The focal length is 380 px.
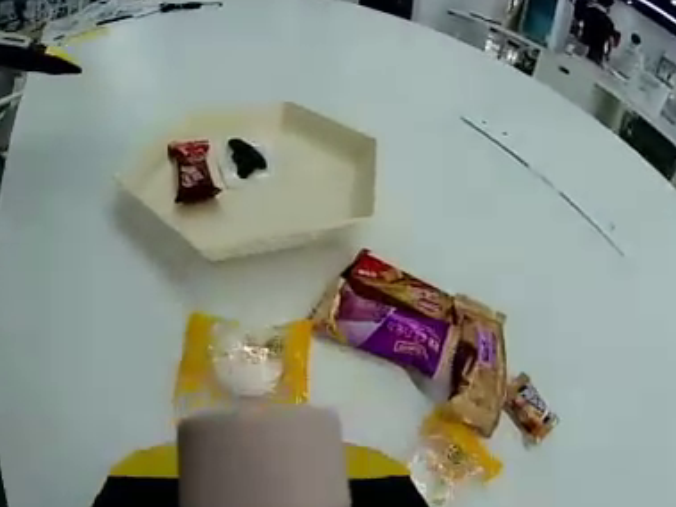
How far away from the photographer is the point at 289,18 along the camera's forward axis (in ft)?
2.942

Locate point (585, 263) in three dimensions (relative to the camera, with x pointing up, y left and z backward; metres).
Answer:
(-0.005, -0.255, -0.323)

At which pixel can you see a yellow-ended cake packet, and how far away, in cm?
(243,361), 17.8 cm

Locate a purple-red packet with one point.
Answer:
[386, 320]

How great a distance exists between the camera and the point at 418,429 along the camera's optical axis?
0.607ft

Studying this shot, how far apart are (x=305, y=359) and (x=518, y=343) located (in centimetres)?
15.2

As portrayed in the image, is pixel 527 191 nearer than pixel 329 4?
Yes

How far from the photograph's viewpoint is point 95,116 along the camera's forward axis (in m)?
0.377

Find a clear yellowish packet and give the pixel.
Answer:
(455,463)

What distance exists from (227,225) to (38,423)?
0.184m

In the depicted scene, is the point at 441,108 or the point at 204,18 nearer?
the point at 441,108

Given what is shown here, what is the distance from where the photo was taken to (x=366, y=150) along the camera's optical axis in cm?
32.9

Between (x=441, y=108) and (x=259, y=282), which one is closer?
(x=259, y=282)

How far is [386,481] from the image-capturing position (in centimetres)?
7.9

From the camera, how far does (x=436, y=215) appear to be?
1.057ft

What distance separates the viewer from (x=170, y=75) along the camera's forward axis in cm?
48.8

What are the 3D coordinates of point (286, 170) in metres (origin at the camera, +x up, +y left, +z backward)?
(0.073, 0.044, -0.323)

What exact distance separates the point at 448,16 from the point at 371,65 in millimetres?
2700

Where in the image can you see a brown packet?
[477,365]

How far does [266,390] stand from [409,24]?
1.298 meters

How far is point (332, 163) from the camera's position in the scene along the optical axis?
34.0 cm
